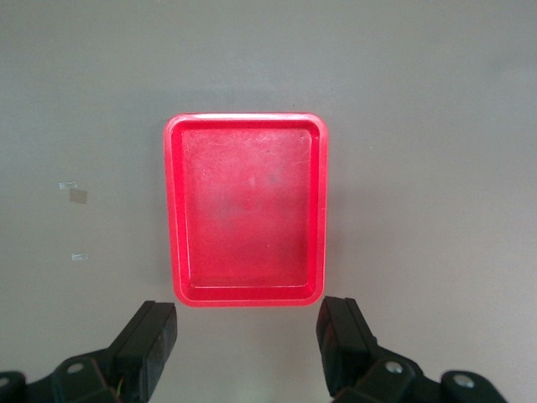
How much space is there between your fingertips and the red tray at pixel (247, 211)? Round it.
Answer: 16 in.
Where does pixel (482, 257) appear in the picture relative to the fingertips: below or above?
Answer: Above.
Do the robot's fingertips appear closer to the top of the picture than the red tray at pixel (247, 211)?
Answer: No.
